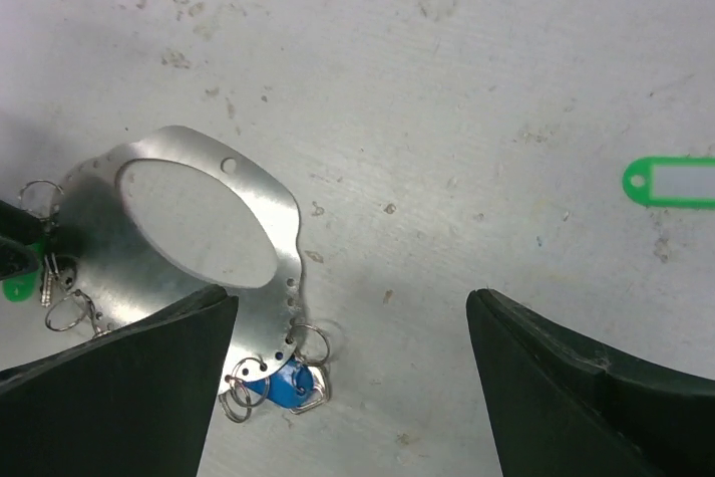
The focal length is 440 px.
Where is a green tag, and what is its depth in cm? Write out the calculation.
Location: (696, 183)
Opposite edges: (685, 207), (686, 158)
Span in pixels = sqrt((686 - 685)**2 + (207 - 158)**2) = 49 px
Actual span ~ 2.2 cm
Depth = focal length * actual span / span in pixels = 440 * 2.2 / 49 = 19.8 cm
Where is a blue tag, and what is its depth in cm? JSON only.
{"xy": [291, 381], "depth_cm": 21.5}
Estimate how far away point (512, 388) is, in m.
0.106
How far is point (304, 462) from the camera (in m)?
0.210
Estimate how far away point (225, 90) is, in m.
0.246
